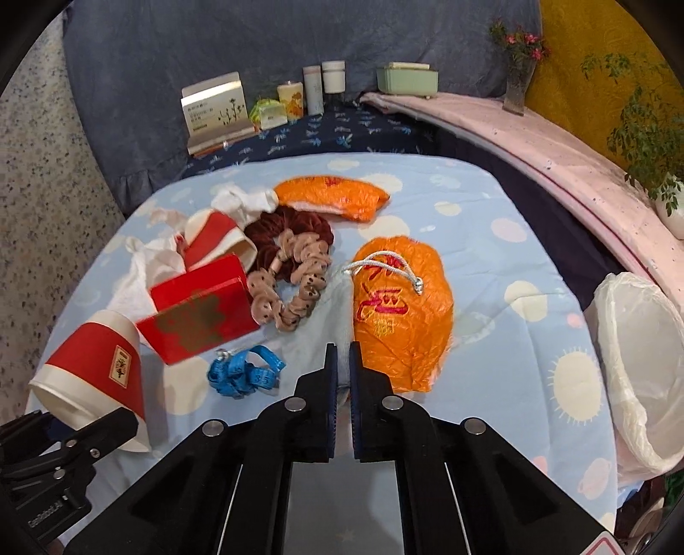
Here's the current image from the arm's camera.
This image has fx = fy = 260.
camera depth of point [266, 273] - 19.5cm
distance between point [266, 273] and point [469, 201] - 26.6cm
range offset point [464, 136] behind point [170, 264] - 27.3cm
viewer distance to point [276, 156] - 54.0cm
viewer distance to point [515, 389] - 14.8cm
